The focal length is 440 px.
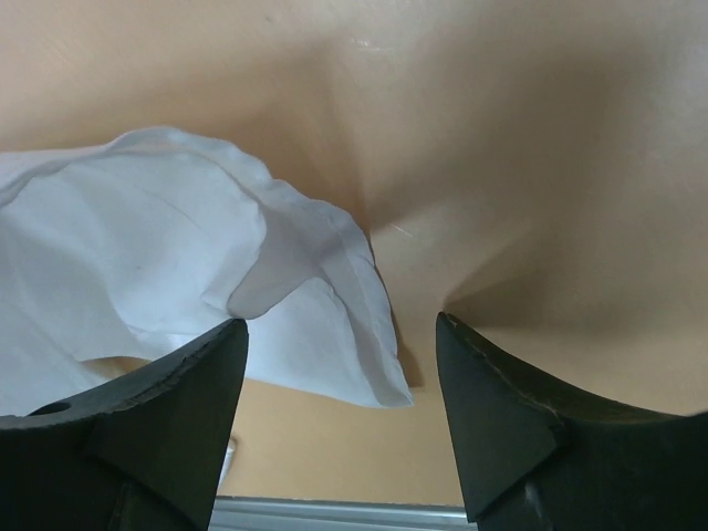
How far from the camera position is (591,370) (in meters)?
0.145

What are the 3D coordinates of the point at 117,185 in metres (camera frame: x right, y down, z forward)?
(-0.089, -0.031, 0.162)

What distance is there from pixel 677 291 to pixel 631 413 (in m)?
0.069

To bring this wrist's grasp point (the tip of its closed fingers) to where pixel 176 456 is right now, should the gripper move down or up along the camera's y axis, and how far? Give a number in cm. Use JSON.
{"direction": "down", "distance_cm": 2.0}

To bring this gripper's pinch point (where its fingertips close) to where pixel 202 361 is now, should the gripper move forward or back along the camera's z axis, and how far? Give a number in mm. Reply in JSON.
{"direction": "back", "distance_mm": 44}

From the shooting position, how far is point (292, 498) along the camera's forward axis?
32.3cm

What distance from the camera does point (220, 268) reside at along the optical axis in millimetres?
158

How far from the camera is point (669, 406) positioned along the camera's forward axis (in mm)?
141

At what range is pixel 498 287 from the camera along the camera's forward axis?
0.458 feet

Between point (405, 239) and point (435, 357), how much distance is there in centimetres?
5.5

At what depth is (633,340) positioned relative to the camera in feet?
0.432

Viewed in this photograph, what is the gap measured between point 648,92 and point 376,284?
3.67 inches

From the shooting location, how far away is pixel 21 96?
0.174 meters

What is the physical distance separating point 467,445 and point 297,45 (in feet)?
0.374

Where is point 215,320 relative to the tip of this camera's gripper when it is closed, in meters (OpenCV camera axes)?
(-0.050, 0.001, 0.022)

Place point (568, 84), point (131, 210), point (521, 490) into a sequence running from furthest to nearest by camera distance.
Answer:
point (131, 210) → point (568, 84) → point (521, 490)

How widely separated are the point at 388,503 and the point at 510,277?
190 millimetres

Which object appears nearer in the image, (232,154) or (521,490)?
(521,490)

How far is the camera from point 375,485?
258 mm

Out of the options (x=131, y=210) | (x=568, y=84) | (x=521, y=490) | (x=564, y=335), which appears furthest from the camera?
(x=131, y=210)

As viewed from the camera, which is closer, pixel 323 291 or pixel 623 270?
pixel 623 270

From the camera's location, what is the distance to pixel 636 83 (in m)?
0.093

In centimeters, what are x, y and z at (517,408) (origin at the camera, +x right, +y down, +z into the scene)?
(2.8, 2.4, 7.4)

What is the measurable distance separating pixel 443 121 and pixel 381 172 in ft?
0.081

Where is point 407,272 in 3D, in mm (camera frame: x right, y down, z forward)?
(18, 1, 151)

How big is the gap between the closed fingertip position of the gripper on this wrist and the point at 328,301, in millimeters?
14

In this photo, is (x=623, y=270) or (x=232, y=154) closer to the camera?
(x=623, y=270)
